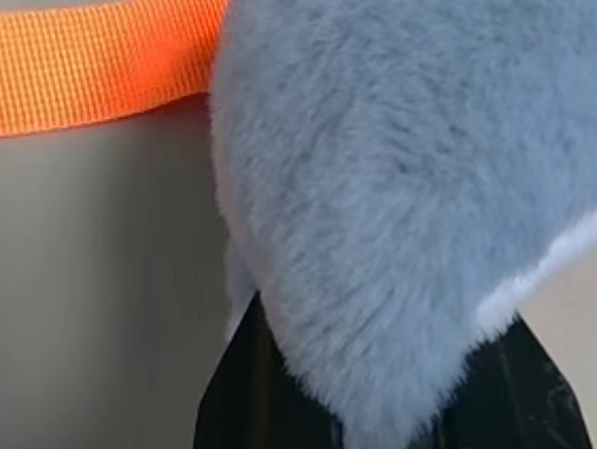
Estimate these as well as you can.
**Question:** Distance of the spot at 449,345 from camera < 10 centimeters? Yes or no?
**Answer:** yes

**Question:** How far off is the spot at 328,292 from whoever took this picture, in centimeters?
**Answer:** 8.2 centimeters

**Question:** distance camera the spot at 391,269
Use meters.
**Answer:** 0.082 meters

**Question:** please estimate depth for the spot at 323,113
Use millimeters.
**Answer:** 86 millimeters

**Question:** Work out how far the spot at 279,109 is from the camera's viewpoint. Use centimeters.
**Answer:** 8.7 centimeters

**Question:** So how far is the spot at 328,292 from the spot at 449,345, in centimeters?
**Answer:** 1.3 centimeters

